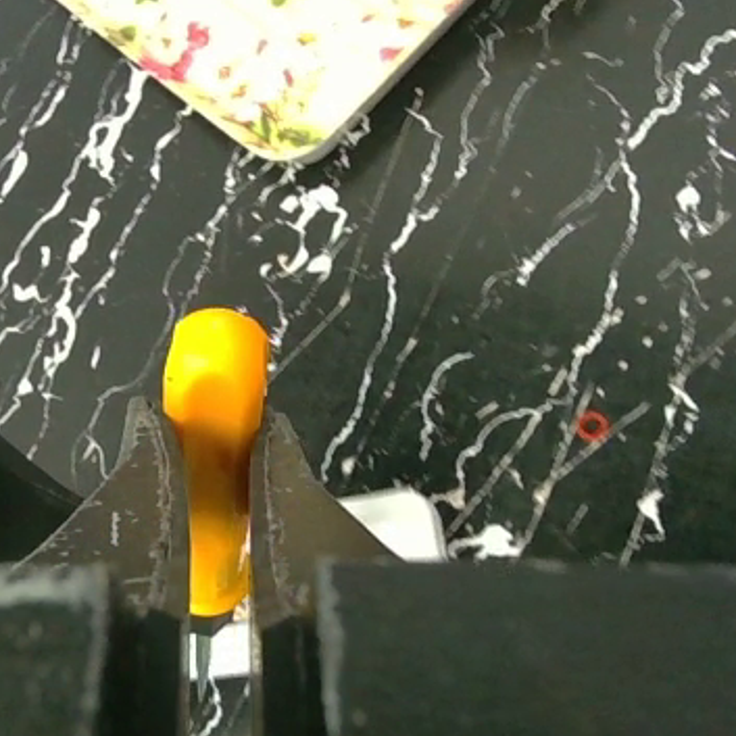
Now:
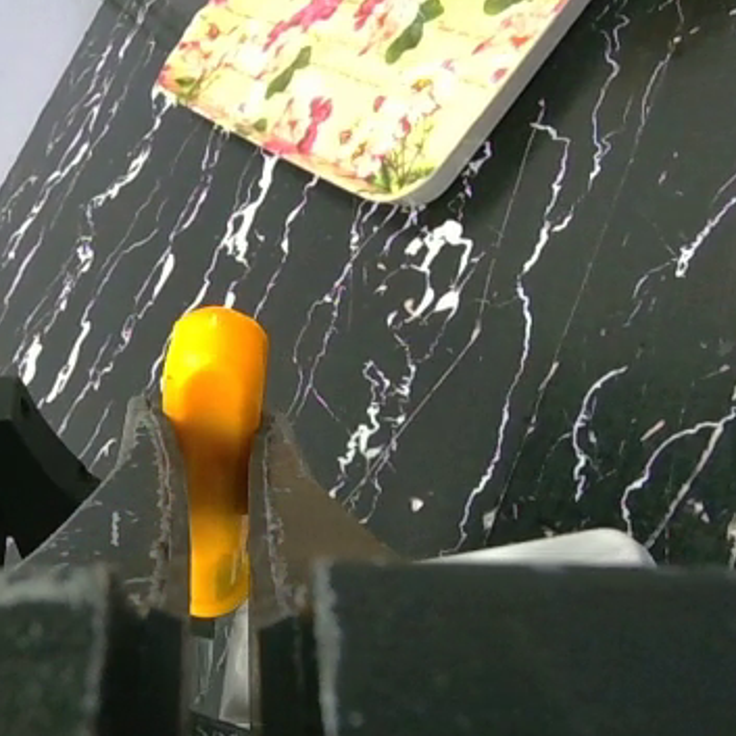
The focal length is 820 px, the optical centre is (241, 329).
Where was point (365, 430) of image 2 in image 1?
hidden
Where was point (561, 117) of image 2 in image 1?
[431, 109]
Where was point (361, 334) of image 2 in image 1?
[234, 279]
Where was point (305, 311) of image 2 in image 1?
[176, 245]
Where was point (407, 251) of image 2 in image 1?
[282, 206]
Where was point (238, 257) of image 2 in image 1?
[103, 172]
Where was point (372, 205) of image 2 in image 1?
[249, 153]
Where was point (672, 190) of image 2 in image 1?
[522, 206]
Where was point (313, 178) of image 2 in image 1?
[187, 107]
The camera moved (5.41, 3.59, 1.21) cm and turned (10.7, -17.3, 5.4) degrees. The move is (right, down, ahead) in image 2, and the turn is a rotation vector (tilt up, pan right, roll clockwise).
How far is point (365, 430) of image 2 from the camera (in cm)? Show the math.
In image 1: hidden, so can't triangulate
Depth by eye ≈ 28.9 cm
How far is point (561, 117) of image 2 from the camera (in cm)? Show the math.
In image 1: (431, 109)
Lens distortion: small
Corrected for the turn = (431, 109) rotated by (-10.7, 17.3, -5.4) degrees = (691, 221)
Disparity in x = 691 − 561 = 130 px
Pixels from centre = 691 − 241 = 450 px
Depth = (focal length × move right − pixels from centre × move ahead) ÷ disparity = (820 × 5.41 − 450 × 1.21) ÷ 130 = (4436.2 − 544.5) ÷ 130 = 3891.7 ÷ 130 = 29.9 cm
